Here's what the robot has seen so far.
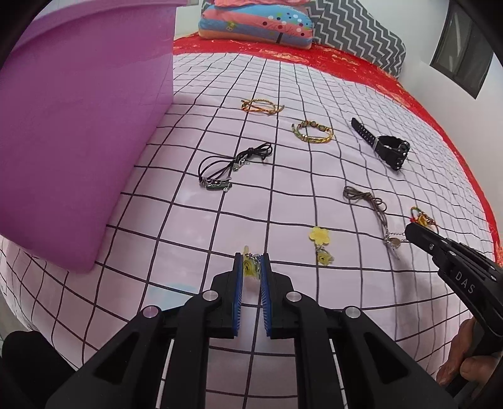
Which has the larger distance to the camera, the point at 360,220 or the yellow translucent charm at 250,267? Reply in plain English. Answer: Ranking the point at 360,220 and the yellow translucent charm at 250,267 by depth, the farther comes out as the point at 360,220.
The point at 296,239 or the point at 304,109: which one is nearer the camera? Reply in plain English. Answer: Of the two, the point at 296,239 and the point at 304,109, the one nearest the camera is the point at 296,239.
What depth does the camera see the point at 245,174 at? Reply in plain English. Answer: The estimated depth of the point at 245,174 from the camera is 20.8 cm.
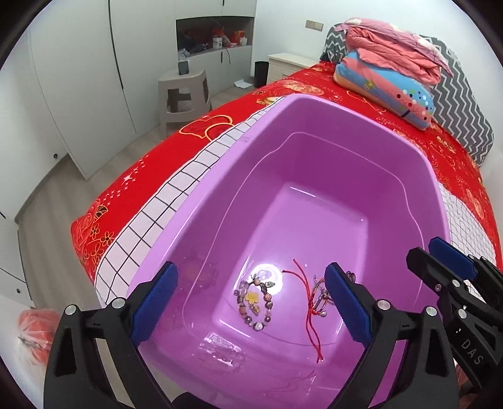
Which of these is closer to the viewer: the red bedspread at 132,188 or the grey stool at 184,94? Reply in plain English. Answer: From the camera's viewpoint, the closer of the red bedspread at 132,188 and the grey stool at 184,94 is the red bedspread.
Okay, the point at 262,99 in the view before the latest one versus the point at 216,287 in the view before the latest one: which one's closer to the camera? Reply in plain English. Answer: Between the point at 216,287 in the view before the latest one and the point at 262,99 in the view before the latest one, the nearer to the camera turns out to be the point at 216,287 in the view before the latest one.
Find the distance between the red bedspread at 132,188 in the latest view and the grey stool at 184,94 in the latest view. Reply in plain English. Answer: Taking depth into account, the red bedspread at 132,188 in the latest view and the grey stool at 184,94 in the latest view are 111.0 cm apart.
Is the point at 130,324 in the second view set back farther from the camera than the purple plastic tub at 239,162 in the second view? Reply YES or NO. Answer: NO
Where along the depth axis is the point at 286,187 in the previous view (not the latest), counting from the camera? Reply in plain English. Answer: The distance between the lens and the point at 286,187 in the previous view (not the latest) is 20.6 cm.
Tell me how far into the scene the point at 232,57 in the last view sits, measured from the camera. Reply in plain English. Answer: The point at 232,57 in the last view appears at a camera distance of 151.6 cm.
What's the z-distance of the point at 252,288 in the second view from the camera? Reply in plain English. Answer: The z-distance from the camera to the point at 252,288 in the second view is 27.2 cm.
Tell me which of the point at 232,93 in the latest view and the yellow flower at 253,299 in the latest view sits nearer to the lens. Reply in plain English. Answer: Looking at the point at 232,93 in the latest view and the yellow flower at 253,299 in the latest view, the camera sits closer to the yellow flower at 253,299 in the latest view.
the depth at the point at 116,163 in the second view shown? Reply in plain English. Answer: The distance from the camera to the point at 116,163 in the second view shown is 110.3 cm.
